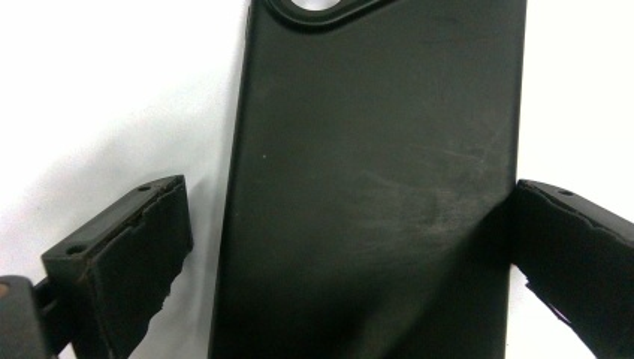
Compare the depth of pixel x=97, y=183 and pixel x=127, y=272. Which is farther? Reply in plain English.
It would be pixel x=97, y=183.
Camera distance of pixel x=565, y=168? Give it in mm. Roughly is fine. Reply in plain English.
95 mm from the camera.
Assess if pixel x=540, y=219 is at a larger distance from the camera than pixel x=159, y=147. Write 1 for yes and 0 for no.
0
Is pixel x=124, y=280 nearer to the point the photo was taken from than pixel x=609, y=54? Write 1 for yes and 0 for no.
1
Please compute the straight-line distance between pixel x=124, y=280 and pixel x=609, y=54. Give it in mm. Roughly is fine. Reply in plain English.
I'd say 142 mm.
What distance is there between pixel x=565, y=168 and pixel x=127, y=272? Give it in mm. Roughly is fine. Reply in plain English.
It's about 117 mm.
Next, the distance between pixel x=540, y=219 and pixel x=97, y=183. Give it in mm. Roughly is fine. Reply in plain English.
They're about 116 mm apart.
